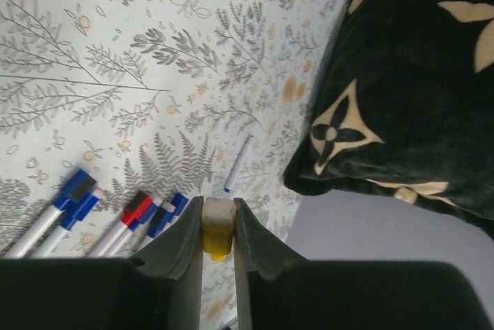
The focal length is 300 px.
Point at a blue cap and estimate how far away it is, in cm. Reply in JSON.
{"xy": [78, 211], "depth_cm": 23.4}
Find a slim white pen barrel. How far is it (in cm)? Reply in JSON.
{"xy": [51, 214], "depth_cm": 22.2}
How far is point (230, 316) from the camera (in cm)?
61.9
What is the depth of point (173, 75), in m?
0.273
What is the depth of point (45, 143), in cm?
20.8
